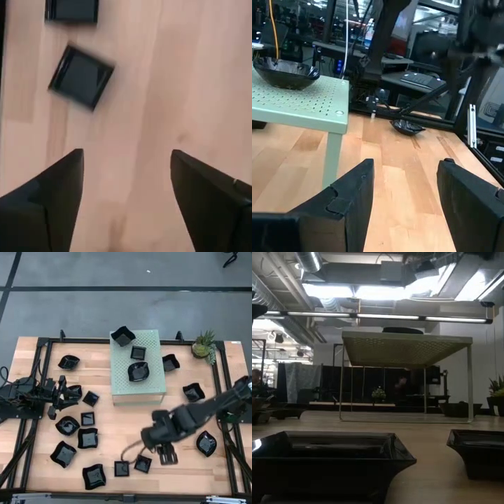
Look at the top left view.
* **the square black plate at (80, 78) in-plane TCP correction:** 44 mm to the left / 12 mm up
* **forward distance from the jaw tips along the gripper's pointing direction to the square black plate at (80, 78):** 185 mm
